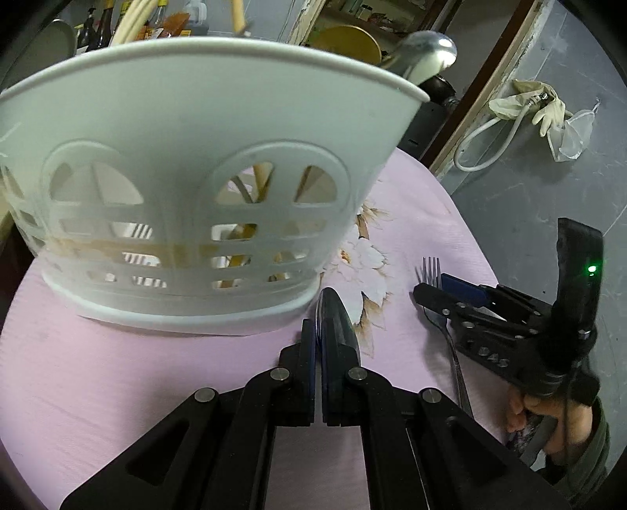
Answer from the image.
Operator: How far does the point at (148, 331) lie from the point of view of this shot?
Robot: 4.5 inches
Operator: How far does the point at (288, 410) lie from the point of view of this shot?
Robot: 2.6 inches
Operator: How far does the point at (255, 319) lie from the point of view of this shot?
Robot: 5.0 inches
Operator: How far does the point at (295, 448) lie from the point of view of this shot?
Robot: 4.2 inches
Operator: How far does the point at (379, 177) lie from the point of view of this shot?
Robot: 12.8 inches
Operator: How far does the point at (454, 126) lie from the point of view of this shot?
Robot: 29.8 inches
